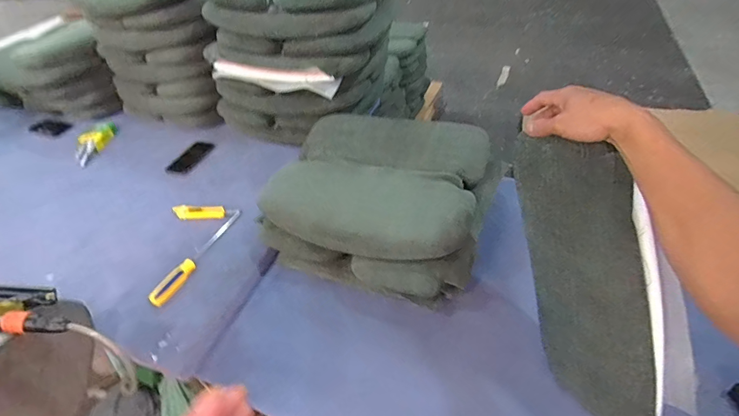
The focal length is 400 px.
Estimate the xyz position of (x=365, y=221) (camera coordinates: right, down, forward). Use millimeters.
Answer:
(-8, 26, 788)

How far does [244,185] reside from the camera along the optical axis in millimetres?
1170

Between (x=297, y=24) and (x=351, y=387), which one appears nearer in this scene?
(x=351, y=387)

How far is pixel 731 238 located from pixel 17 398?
1.029 metres

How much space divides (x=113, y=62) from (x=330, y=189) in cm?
102.9

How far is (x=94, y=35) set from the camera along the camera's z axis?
1.320 m

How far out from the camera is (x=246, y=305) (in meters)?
0.856

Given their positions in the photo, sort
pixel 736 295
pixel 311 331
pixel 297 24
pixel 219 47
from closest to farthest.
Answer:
pixel 736 295, pixel 311 331, pixel 297 24, pixel 219 47

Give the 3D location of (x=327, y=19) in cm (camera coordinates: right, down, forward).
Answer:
(-10.2, -46.2, 97.9)

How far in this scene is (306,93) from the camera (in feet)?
3.580

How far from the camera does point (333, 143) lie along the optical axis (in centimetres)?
99.3

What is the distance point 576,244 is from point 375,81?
89.8 cm

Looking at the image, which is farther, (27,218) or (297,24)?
(27,218)

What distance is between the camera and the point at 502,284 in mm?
841

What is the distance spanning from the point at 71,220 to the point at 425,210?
1008 mm

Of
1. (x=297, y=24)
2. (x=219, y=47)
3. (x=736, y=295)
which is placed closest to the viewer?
(x=736, y=295)

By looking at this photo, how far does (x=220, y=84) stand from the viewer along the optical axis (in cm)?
117.0

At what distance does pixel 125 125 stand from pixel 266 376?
115.9cm

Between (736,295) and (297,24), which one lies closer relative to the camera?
(736,295)

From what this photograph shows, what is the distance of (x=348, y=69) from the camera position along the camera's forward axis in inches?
41.55

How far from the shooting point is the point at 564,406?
67.3 centimetres

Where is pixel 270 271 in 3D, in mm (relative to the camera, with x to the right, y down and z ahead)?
(-228, 147, 925)

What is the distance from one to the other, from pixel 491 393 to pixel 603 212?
40.1 cm
